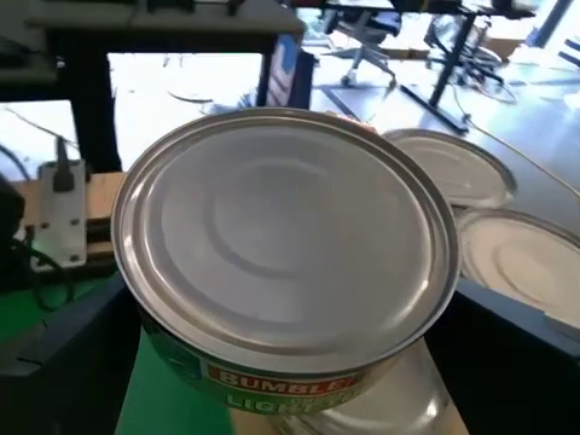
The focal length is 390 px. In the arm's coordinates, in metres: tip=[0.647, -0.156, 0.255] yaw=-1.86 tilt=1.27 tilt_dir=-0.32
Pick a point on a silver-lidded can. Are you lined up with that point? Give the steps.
Silver-lidded can: at (283, 248)
Going straight down, the gripper lands at: (286, 283)
Gap right in the image: about -0.005 m
Gap up in the image: about -0.008 m (as if seen from straight overhead; perspective puts the point's pixel above the landing spot)
Image right, in the arm's axes = (cos(yaw), sin(yaw)) = (cos(-1.86), sin(-1.86)) = (-0.285, -0.958)
Image up, in the arm's axes = (-sin(yaw), cos(yaw)) = (0.958, -0.285)
Move = gap right * image right + gap up * image up = -0.005 * (-0.285, -0.958) + (-0.008) * (0.958, -0.285) = (-0.006, 0.007) m
Target = tip + move = (0.647, -0.156) + (-0.006, 0.007) = (0.641, -0.149) m
Length of the move = sqrt((-0.006)^2 + 0.007^2) = 0.009 m
Lined up (within 0.02 m)? 0.009 < 0.02, so yes
